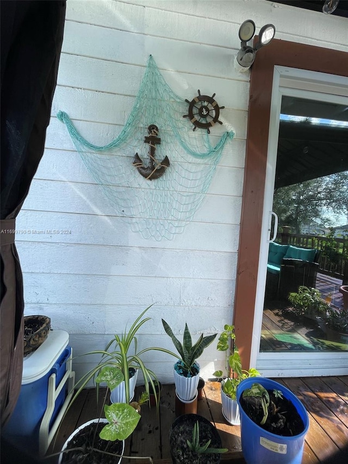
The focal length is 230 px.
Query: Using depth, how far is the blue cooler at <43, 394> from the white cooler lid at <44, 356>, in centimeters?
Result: It comes to 15.3 cm.
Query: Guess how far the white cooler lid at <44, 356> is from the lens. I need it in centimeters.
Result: Looks like 103.6 cm.
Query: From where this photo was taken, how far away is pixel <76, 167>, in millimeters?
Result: I'd say 1253 mm.
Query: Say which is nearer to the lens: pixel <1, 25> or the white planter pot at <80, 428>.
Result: Pixel <1, 25> is closer.
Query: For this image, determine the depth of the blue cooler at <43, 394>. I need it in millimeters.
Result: The camera is 1005 mm from the blue cooler at <43, 394>.
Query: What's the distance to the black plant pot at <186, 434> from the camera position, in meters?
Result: I'd estimate 0.980 m.
